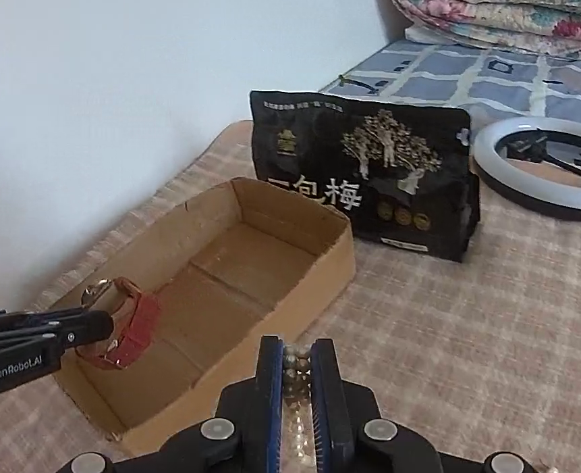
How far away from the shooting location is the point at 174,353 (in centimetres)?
34.9

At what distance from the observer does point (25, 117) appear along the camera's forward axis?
0.409 metres

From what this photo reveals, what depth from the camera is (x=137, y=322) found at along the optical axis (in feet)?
0.769

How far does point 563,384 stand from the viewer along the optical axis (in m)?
0.249

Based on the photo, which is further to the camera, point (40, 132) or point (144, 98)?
point (144, 98)

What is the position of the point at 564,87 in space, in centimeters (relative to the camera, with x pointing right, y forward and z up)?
(57.0, 68.9, 31.1)

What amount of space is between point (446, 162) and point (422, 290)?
0.378 ft

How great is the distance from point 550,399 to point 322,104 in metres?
0.321

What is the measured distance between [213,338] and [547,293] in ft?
0.988

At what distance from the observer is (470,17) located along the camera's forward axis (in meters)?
0.892

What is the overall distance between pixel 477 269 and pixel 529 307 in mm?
65

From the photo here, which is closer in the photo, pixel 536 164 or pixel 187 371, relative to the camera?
pixel 187 371

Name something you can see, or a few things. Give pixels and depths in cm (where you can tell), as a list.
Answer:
- checked blanket (522,311): 31.1 cm
- ring light (563,169)
- black printed bag (367,176): 39.1 cm

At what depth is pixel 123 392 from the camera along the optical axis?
12.71 inches

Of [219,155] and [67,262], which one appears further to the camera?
[219,155]

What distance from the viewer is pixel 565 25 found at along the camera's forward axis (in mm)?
770

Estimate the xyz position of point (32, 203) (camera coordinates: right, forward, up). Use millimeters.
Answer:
(-319, 444, 41)

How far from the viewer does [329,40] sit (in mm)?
868
